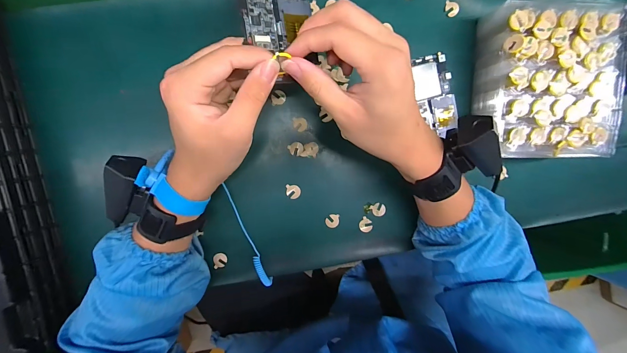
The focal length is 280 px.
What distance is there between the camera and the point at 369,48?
201mm

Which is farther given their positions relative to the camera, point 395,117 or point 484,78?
point 484,78

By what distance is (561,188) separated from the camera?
0.41m

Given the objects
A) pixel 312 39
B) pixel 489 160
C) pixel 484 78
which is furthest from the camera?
pixel 484 78

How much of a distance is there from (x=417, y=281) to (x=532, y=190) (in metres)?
0.24

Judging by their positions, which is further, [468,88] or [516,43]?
[468,88]

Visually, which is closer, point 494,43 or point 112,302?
point 112,302

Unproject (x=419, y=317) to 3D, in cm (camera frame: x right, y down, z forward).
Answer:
(17.8, 23.6, 47.9)

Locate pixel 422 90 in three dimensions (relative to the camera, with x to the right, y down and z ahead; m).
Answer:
(0.140, -0.110, 0.364)

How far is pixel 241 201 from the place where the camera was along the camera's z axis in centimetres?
35.4

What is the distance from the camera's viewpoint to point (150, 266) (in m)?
0.28

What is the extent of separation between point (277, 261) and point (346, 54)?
0.859 ft

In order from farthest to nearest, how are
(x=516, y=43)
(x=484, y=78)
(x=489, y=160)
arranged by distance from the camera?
1. (x=484, y=78)
2. (x=516, y=43)
3. (x=489, y=160)

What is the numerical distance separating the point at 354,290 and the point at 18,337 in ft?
1.47

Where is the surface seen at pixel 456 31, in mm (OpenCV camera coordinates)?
(184, -185, 365)

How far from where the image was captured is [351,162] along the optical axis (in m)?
0.37

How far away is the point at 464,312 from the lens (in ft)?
1.06

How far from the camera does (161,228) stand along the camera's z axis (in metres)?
0.27

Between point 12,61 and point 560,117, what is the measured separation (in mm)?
623

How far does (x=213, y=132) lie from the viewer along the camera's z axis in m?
0.22

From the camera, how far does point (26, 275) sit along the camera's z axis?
0.982 ft

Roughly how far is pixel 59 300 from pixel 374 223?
39.2 centimetres

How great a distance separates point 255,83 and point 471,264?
0.30 meters
